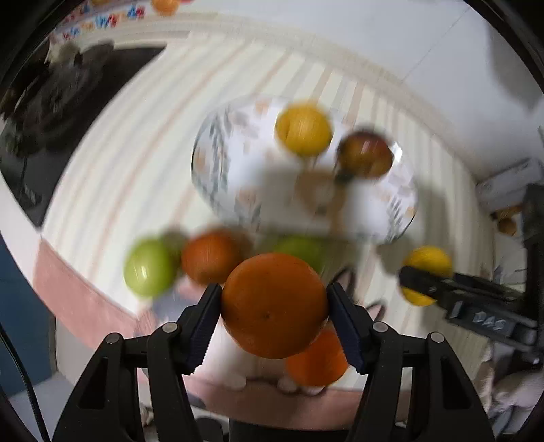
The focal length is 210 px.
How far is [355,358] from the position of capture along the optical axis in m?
0.07

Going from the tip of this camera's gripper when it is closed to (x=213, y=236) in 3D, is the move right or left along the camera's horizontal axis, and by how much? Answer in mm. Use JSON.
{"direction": "left", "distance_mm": 50}

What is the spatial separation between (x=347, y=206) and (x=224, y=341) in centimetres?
20.5

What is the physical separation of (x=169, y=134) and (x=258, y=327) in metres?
0.25

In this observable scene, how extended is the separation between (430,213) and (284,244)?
26.3 centimetres

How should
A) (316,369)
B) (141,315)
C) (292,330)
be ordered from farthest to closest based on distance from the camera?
1. (141,315)
2. (316,369)
3. (292,330)

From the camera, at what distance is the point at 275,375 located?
19.6cm

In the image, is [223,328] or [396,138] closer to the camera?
[223,328]

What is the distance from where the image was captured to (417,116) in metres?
0.29

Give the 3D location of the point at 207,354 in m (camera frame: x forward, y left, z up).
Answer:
(0.190, 0.071, -0.132)

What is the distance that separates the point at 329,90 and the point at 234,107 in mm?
172

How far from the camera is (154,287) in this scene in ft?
0.51

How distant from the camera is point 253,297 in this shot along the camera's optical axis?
3.91 inches

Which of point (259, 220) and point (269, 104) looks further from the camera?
point (269, 104)

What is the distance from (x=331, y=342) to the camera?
0.568 ft

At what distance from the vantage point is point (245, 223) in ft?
0.63

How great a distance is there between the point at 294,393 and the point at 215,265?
0.606 feet

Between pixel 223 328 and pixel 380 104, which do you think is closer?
pixel 223 328

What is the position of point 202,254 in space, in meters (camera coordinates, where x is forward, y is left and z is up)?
(0.160, 0.057, -0.019)

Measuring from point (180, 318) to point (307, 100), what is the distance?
30.9cm

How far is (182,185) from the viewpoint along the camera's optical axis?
0.21m

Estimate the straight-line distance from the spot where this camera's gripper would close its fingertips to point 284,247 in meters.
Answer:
0.06

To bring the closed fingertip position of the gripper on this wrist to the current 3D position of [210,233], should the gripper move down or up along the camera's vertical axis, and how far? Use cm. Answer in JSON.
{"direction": "up", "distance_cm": 3.3}

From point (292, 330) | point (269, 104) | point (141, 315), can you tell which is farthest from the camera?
point (269, 104)

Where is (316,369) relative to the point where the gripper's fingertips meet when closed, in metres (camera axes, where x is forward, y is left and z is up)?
(0.029, -0.040, -0.092)

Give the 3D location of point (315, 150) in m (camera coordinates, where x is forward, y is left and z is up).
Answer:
(0.195, -0.041, 0.081)

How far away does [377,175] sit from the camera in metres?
0.21
